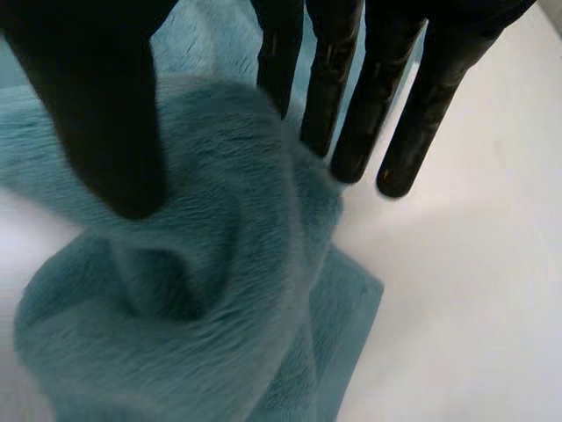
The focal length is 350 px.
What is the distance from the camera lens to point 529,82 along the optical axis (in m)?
0.510

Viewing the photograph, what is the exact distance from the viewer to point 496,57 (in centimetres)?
50.1

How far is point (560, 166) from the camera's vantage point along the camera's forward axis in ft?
1.448
